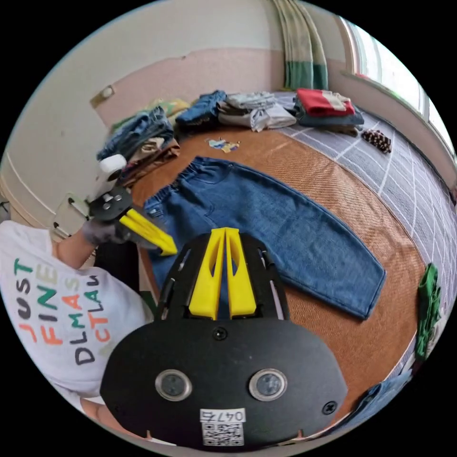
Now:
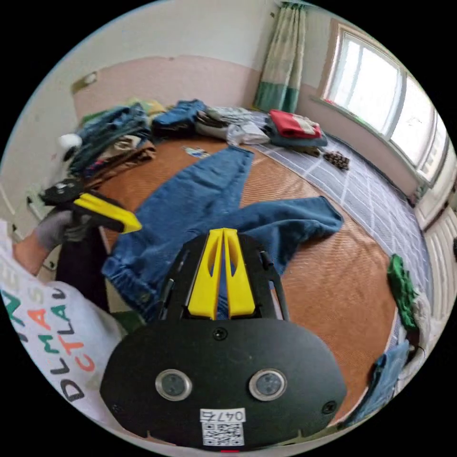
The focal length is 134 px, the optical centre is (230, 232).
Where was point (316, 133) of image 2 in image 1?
[348, 109]
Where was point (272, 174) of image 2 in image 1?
[296, 160]
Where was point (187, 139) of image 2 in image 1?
[212, 131]
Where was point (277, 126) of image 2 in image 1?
[304, 105]
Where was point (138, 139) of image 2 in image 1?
[162, 140]
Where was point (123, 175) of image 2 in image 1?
[151, 174]
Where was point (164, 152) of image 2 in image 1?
[188, 148]
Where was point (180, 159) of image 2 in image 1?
[203, 153]
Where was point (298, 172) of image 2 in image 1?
[329, 155]
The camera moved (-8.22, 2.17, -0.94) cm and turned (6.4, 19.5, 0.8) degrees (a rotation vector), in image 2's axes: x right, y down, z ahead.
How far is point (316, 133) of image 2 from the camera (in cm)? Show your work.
Match in image 1: (348, 109)
Lens distortion: too large to triangulate
Depth by eye ≈ 53.9 cm
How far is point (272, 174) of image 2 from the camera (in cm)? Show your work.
Match in image 1: (296, 160)
Lens distortion: too large to triangulate
Depth by eye ≈ 48.0 cm
